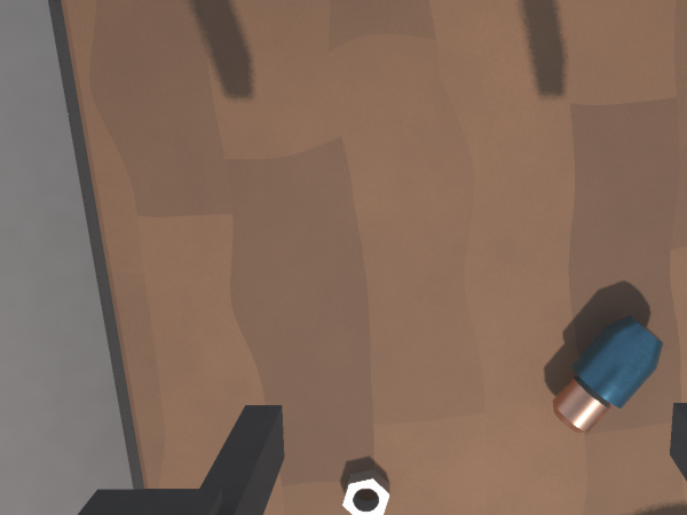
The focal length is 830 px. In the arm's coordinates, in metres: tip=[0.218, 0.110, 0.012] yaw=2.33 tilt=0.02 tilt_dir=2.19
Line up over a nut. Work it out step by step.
Nut: pixel (363, 506)
Spot straight below the gripper: (455, 302)
Offset right in the image ~ -0.029 m
Offset up in the image ~ -0.065 m
Image right, in the arm's axes = (cos(yaw), sin(yaw)) = (cos(2.33), sin(2.33)) = (-0.688, 0.725)
Image up, in the arm's axes = (-sin(yaw), cos(yaw)) = (-0.725, -0.688)
Move = offset right * image right + offset up * image up = -0.029 * (-0.688, 0.725) + (-0.065) * (-0.725, -0.688) = (0.067, 0.024) m
Target = tip + move = (0.218, 0.110) + (0.067, 0.024) = (0.285, 0.134) m
Length of the move = sqrt(0.067**2 + 0.024**2) = 0.071 m
Lined up already (within 0.02 m)? 0.071 >= 0.02, so no
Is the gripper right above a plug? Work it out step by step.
Plug: pixel (608, 373)
Spot straight below the gripper: (455, 302)
Offset right in the image ~ 0.042 m
Offset up in the image ~ -0.017 m
Image right, in the arm's axes = (cos(yaw), sin(yaw)) = (cos(2.33), sin(2.33)) = (-0.688, 0.725)
Image up, in the arm's axes = (-sin(yaw), cos(yaw)) = (-0.725, -0.688)
Move = offset right * image right + offset up * image up = 0.042 * (-0.688, 0.725) + (-0.017) * (-0.725, -0.688) = (-0.017, 0.042) m
Target = tip + move = (0.218, 0.110) + (-0.017, 0.042) = (0.201, 0.152) m
Length of the move = sqrt((-0.017)**2 + 0.042**2) = 0.045 m
Lined up (within 0.02 m)? 0.045 >= 0.02, so no
